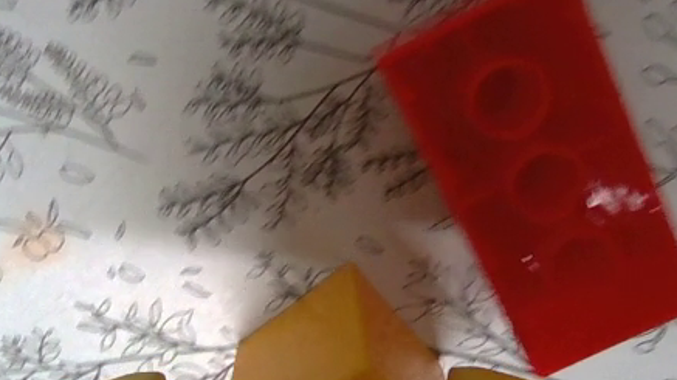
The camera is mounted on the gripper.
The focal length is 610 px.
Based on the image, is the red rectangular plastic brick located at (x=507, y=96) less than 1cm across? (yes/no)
no
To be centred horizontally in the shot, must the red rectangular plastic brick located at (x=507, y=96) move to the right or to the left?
left
